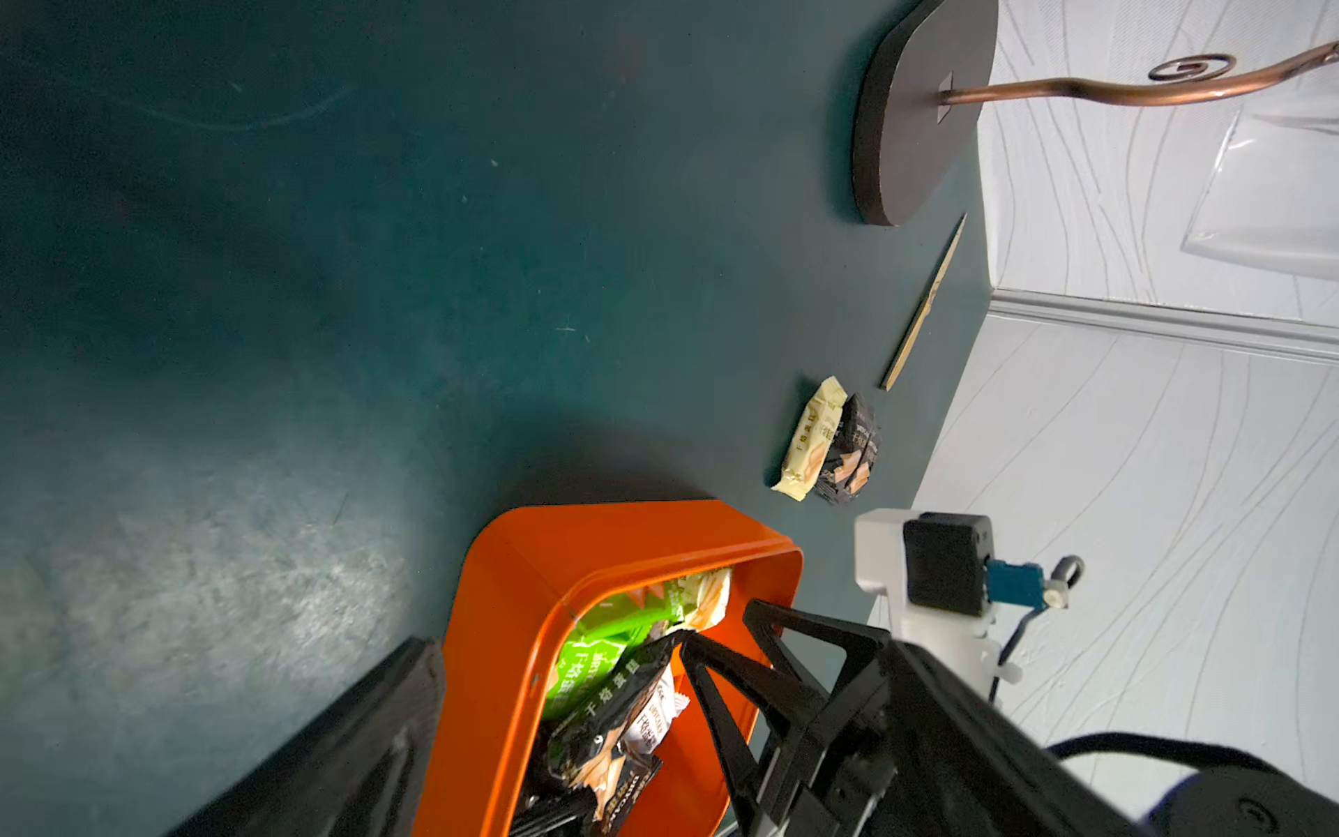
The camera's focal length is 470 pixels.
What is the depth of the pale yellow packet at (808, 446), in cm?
33.2
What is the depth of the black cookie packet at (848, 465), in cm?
39.0
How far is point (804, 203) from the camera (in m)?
0.277
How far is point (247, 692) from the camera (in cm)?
13.7
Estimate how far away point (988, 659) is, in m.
0.173
